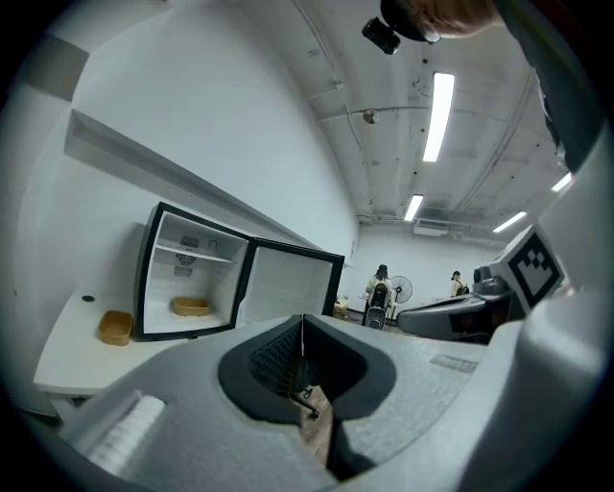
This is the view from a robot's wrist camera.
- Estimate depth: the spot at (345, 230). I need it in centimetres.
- 326.7 centimetres
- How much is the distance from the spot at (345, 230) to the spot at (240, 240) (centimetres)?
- 289.7 centimetres
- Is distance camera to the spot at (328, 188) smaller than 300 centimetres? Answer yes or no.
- yes
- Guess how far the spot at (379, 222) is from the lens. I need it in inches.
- 185.2 inches
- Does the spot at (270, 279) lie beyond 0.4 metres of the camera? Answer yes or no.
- yes
